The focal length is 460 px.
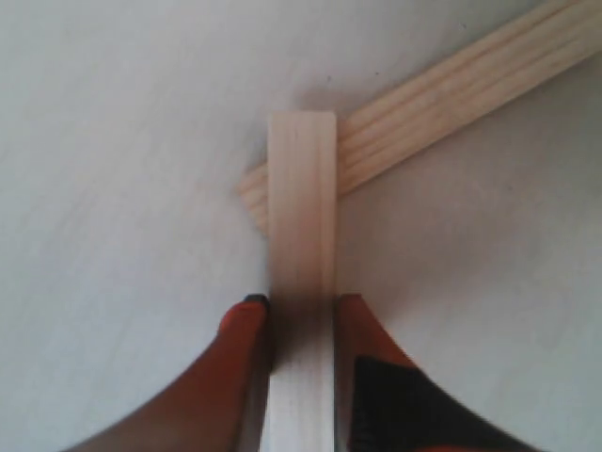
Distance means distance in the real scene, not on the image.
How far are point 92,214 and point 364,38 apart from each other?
9.3 centimetres

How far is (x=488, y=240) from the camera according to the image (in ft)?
0.420

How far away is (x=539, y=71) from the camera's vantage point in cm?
12.3

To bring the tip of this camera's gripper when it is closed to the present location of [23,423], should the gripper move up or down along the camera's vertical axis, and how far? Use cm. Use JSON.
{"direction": "down", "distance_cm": 3.0}

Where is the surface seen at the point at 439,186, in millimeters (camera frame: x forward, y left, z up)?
(129, -39, 5)

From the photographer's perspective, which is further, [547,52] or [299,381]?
[547,52]

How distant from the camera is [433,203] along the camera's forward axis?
129mm

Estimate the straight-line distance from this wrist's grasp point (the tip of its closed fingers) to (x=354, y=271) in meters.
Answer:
0.021

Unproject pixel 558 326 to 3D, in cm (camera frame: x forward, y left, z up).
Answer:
(12.6, -7.0, -3.3)

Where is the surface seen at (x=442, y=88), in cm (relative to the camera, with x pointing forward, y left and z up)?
(12.4, -3.8, 3.1)

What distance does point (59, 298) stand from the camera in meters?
0.134

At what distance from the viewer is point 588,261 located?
0.127m

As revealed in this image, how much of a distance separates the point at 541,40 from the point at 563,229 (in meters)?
0.051

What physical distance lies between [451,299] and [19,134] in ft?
0.437

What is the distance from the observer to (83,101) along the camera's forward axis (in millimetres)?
137

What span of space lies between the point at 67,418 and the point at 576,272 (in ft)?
0.479

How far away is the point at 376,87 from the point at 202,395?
0.310 feet

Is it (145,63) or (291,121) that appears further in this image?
(145,63)

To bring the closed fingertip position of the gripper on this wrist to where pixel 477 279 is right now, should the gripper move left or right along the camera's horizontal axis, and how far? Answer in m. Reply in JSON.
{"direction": "right", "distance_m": 0.047}

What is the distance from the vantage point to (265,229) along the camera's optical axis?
5.07 inches

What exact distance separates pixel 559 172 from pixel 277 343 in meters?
0.092

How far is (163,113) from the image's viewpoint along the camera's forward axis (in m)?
0.135

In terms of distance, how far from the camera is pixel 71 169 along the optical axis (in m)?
0.136

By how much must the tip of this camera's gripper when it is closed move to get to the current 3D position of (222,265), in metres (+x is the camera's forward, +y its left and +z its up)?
(0.012, 0.024, 0.015)

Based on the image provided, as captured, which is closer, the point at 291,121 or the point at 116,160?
the point at 291,121
